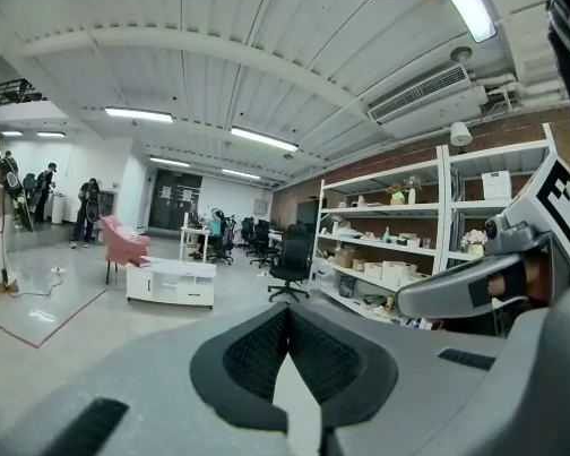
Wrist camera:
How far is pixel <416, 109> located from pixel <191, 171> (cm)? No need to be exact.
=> 602 cm
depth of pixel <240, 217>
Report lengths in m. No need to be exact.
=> 5.78 m
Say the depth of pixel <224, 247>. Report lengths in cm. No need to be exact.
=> 395 cm
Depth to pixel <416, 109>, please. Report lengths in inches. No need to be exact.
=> 57 in
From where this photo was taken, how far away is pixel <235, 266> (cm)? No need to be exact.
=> 394 cm
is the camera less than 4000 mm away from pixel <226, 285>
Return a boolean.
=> true
